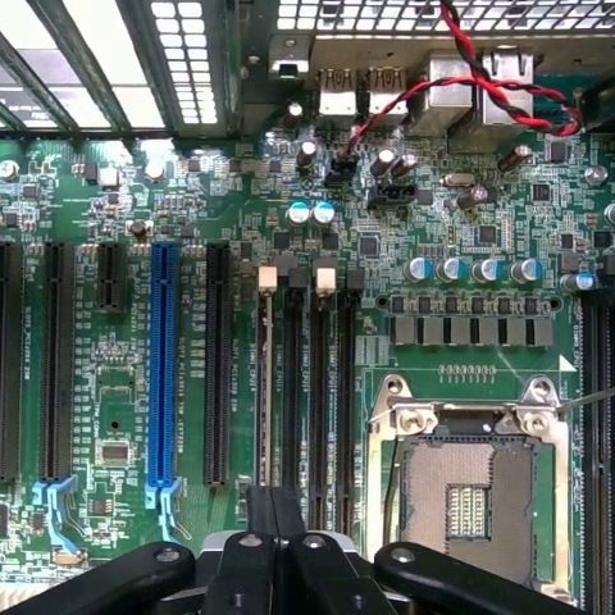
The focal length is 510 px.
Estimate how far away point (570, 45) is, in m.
0.16
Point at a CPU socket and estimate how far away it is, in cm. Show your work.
Position in the image: (472, 493)
Edges: (367, 485), (568, 487)
Size in the image = √((568 - 367)² + (487 - 485)²) = 201 px
True size ≈ 7.7 cm
Distance from the camera = focal length × true size / size in the image = 510 × 7.7 / 201 = 19.5 cm
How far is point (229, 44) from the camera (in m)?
0.14
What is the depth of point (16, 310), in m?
0.19
